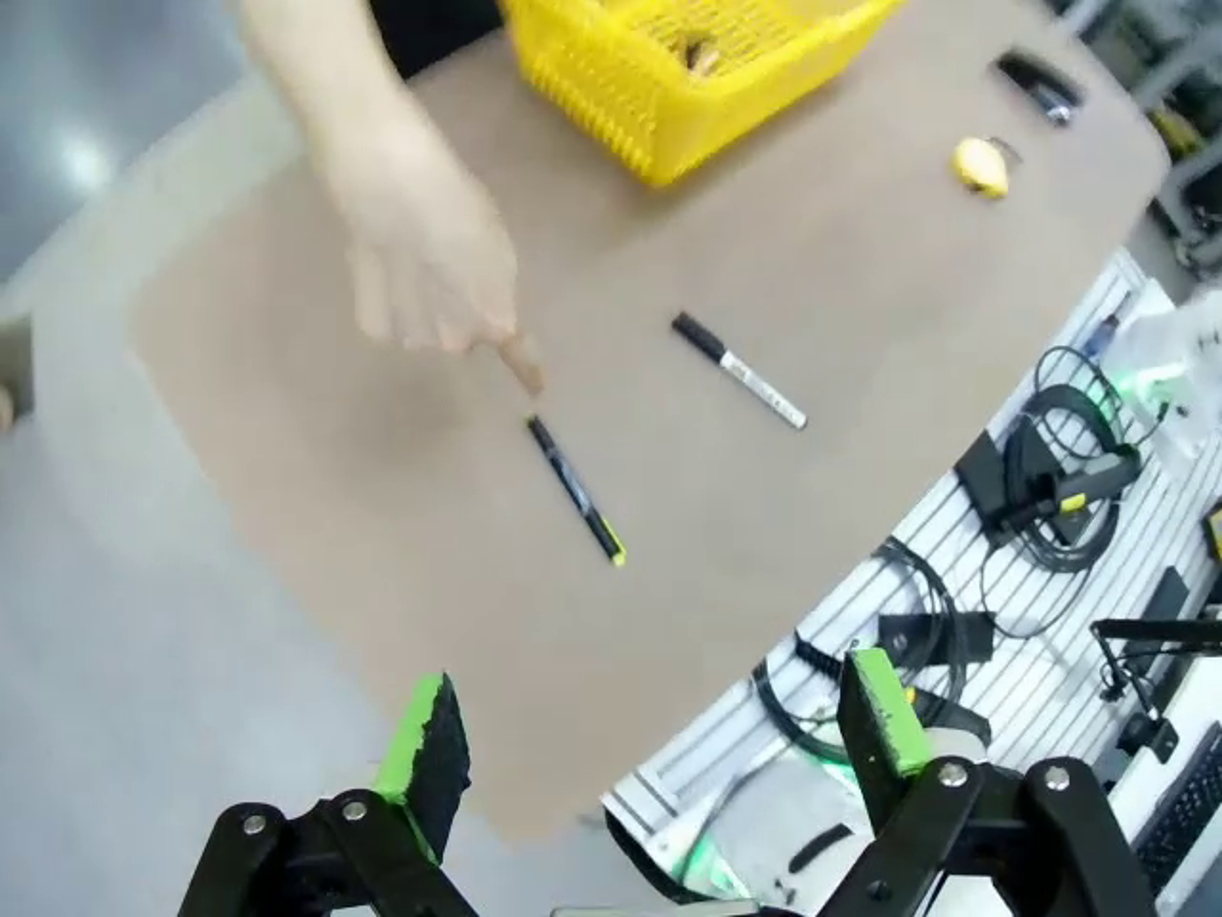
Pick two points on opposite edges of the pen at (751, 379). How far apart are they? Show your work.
Physical span ≈ 13.5 cm
Edge pixels: (675, 316), (804, 422)
Apparent span = √((804 − 675)² + (422 − 316)²) = 167 px
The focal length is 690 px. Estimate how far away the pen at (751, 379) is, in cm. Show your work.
Depth = focal length × physical span ÷ apparent span = 690 × 13.5 ÷ 167 = 55.8 cm
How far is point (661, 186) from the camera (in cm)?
57.3
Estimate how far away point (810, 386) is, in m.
0.56
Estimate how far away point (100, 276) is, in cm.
137.4
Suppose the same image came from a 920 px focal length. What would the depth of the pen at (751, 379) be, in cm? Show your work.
Depth = focal length × physical span ÷ apparent span = 920 × 13.5 ÷ 167 = 74.4 cm
